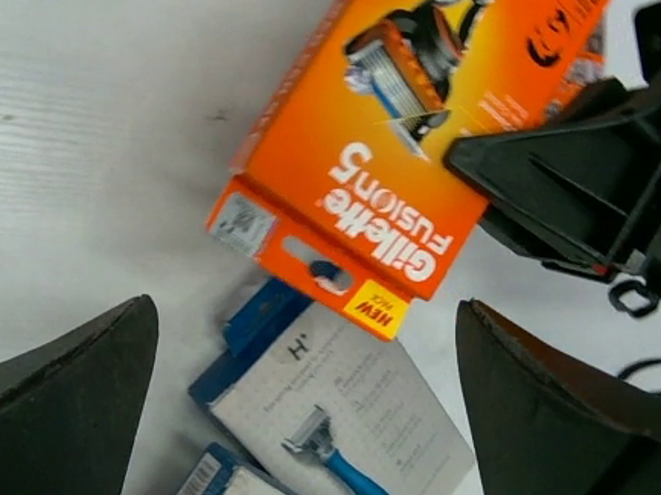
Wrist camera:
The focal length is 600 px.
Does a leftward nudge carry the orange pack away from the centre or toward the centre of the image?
toward the centre
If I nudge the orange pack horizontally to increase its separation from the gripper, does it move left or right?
right
